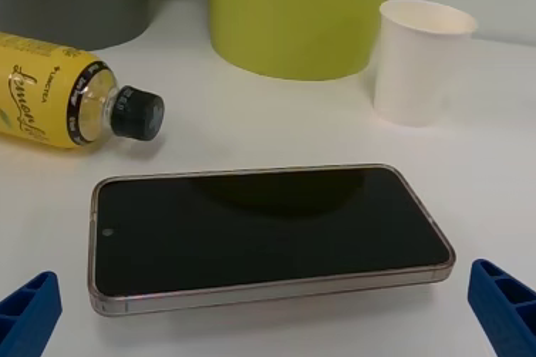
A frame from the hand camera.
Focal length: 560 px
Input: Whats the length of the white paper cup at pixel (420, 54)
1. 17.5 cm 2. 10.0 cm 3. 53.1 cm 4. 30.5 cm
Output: 2
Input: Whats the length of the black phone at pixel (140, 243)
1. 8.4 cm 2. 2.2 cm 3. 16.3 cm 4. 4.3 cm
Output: 3
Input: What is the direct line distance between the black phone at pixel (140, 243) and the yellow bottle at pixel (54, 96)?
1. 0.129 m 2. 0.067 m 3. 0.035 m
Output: 1
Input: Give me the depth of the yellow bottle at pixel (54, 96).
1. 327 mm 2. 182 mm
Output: 1
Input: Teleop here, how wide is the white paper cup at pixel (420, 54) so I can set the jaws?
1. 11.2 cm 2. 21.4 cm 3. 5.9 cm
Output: 3
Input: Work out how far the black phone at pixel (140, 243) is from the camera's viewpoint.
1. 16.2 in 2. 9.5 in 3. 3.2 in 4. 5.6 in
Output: 2
